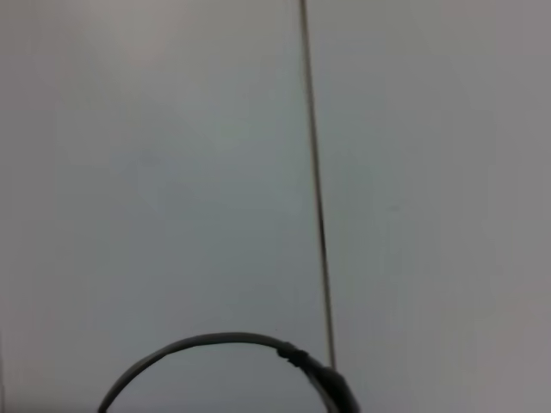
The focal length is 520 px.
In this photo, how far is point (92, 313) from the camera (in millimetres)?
564

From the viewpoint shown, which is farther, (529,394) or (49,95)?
(49,95)

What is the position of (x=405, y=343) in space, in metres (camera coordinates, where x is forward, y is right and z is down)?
(0.473, 0.112, 0.123)

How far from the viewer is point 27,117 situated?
575 mm

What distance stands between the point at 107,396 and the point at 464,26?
50.9cm

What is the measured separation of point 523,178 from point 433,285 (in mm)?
118

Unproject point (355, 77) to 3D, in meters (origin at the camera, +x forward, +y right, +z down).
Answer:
(0.476, 0.068, -0.118)

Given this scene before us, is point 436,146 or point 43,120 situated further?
point 43,120

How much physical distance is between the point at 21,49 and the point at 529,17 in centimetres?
51.0

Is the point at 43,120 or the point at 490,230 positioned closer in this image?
the point at 490,230

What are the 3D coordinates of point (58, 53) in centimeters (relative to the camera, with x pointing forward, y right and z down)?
(56.3, -23.7, -16.5)

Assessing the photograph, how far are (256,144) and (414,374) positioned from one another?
0.846 ft

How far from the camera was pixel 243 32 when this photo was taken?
1.659ft

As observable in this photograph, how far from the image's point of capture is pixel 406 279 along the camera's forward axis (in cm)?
47.0

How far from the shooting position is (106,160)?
55.2cm

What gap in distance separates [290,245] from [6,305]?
13.37 inches

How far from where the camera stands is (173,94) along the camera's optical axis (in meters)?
0.528

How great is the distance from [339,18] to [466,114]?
143mm

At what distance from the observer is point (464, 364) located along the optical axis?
18.10 inches

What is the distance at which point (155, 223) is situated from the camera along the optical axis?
1.767ft

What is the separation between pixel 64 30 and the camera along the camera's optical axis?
560mm
